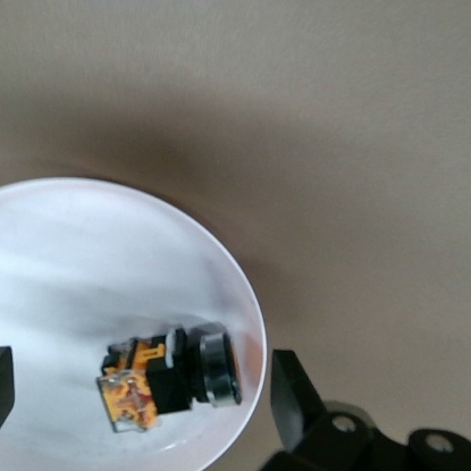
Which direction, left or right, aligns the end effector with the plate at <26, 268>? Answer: Left
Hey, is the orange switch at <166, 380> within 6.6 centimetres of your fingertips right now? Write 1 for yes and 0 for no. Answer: 1
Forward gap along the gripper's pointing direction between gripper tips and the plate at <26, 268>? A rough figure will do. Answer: 6 centimetres
